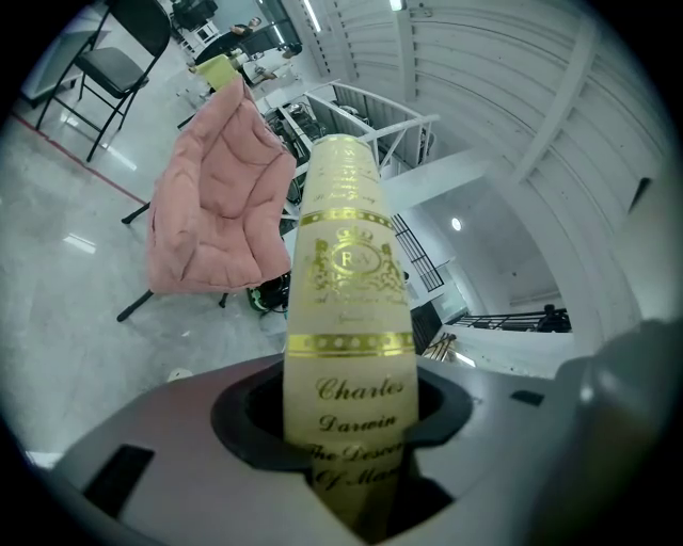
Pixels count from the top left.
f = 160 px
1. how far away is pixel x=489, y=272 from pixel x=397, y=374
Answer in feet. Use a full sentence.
A string stretched from pixel x=397, y=374 to pixel x=489, y=272 would measure 22.1 feet.
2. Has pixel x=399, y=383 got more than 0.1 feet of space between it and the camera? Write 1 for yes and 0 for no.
1
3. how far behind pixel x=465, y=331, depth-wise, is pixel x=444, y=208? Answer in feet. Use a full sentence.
The offset in depth of pixel x=444, y=208 relative to pixel x=465, y=331 is 3.9 feet.
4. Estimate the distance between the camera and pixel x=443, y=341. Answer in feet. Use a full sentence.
From the lens, pixel x=443, y=341 is about 14.1 feet away.
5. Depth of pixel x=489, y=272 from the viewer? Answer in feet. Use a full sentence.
Judging by eye, pixel x=489, y=272 is 14.6 feet from the camera.
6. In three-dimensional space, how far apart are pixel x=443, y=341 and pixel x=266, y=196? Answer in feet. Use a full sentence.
In the real scene, pixel x=443, y=341 and pixel x=266, y=196 are separated by 18.5 feet, point to point.
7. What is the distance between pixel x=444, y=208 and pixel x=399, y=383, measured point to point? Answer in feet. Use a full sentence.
Pixel x=399, y=383 lies at a distance from pixel x=444, y=208 of about 22.8 feet.
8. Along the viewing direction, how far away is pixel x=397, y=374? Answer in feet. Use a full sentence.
Judging by eye, pixel x=397, y=374 is 0.2 feet from the camera.
